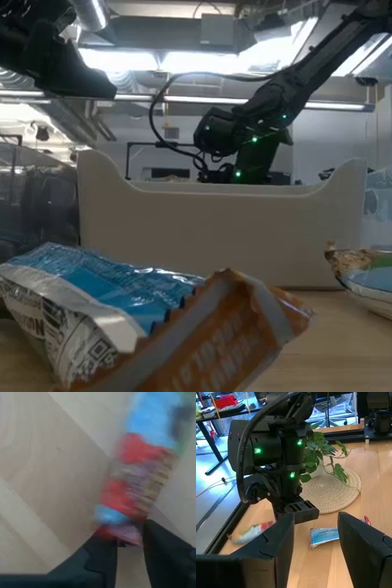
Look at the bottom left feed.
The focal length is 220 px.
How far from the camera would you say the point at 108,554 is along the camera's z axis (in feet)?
0.235

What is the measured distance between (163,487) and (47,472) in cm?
5.6

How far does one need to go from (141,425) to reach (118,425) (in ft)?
0.054

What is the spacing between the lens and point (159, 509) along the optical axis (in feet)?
0.334

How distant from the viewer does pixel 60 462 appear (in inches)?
4.19

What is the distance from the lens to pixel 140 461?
9.1 cm

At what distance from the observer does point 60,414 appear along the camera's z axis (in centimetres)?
10.8

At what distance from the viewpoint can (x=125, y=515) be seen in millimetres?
91

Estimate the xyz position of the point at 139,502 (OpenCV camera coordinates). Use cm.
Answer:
(1.8, 0.5, 9.2)

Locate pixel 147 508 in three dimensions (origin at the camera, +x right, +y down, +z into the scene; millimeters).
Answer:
(22, 8, 96)

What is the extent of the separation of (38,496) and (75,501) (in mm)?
18

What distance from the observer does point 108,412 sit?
0.106 m

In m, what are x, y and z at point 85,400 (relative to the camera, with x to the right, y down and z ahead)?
(-0.006, -0.043, 0.107)

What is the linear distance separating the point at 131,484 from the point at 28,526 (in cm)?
5.3

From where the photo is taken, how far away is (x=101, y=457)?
0.345 feet

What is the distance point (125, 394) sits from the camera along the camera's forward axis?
0.349 feet
